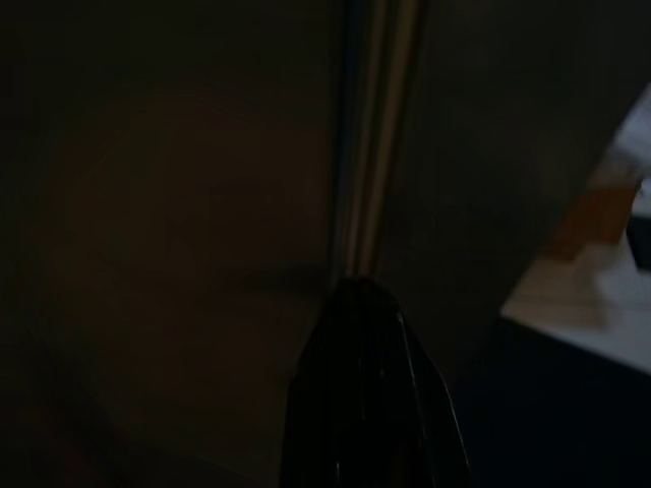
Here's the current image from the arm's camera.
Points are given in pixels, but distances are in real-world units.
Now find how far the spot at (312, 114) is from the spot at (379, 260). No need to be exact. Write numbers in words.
Four centimetres
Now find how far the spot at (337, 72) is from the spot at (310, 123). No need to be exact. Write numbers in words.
One centimetre
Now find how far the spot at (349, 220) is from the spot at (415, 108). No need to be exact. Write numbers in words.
Three centimetres
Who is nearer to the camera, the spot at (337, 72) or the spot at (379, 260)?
The spot at (337, 72)
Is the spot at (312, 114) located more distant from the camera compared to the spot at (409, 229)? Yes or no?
No
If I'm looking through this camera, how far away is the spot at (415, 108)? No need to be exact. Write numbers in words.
Eight centimetres
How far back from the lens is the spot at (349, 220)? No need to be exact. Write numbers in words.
Nine centimetres
